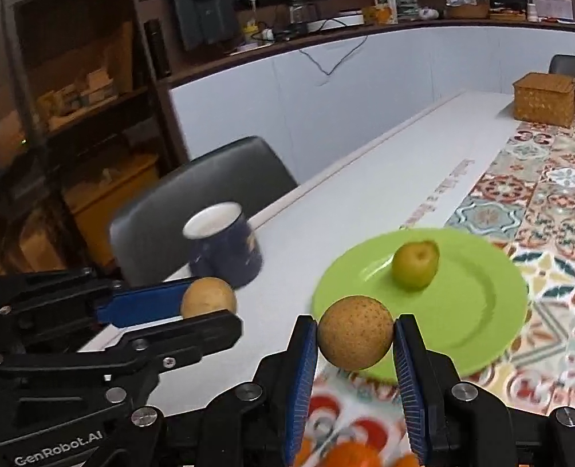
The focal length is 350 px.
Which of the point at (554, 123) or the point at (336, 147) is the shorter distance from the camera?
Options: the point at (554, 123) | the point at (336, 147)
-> the point at (554, 123)
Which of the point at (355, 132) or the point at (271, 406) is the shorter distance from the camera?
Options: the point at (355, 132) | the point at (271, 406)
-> the point at (271, 406)
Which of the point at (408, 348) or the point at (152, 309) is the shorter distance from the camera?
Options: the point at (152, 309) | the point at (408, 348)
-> the point at (408, 348)
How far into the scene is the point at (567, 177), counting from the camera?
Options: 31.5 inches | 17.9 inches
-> 17.9 inches
